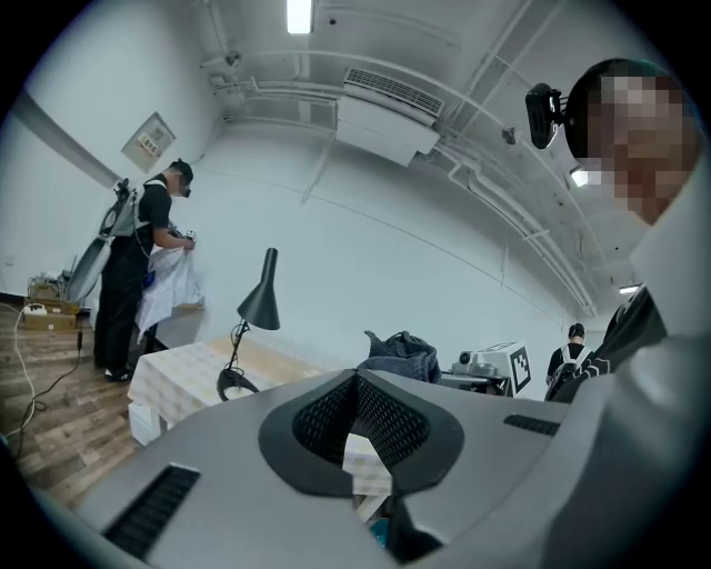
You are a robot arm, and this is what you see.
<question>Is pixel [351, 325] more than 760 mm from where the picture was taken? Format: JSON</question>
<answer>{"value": true}</answer>
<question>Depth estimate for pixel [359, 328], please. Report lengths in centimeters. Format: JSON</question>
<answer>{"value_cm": 148.2}</answer>
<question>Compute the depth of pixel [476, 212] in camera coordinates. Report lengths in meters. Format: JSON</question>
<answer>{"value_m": 1.917}</answer>
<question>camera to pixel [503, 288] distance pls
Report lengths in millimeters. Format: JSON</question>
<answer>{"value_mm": 1822}</answer>
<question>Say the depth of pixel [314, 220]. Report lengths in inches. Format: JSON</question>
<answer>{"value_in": 61.7}</answer>
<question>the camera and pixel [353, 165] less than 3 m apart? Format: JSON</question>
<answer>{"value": true}</answer>
